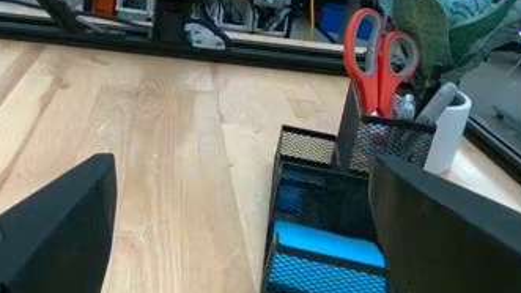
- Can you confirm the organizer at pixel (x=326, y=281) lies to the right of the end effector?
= yes
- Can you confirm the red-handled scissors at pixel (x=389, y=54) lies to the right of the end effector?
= yes
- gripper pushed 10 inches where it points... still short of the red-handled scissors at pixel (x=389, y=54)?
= yes
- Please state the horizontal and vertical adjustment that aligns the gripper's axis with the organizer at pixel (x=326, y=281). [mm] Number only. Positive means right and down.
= (77, 176)
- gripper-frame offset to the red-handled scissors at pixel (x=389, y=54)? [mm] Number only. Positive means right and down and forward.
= (159, 70, 320)
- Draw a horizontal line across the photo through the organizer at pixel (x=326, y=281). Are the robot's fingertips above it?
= yes
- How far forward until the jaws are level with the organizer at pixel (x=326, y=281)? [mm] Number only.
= 166
